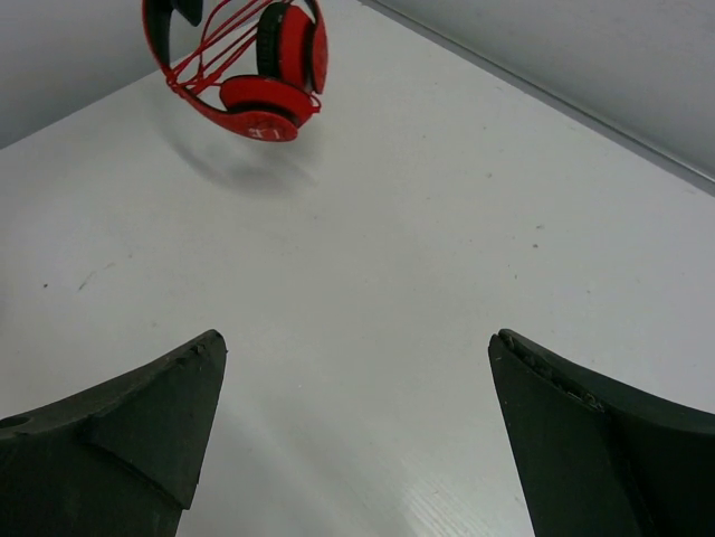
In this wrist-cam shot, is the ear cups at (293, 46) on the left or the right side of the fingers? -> left
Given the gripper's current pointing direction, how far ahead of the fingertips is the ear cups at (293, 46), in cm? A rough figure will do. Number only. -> 33
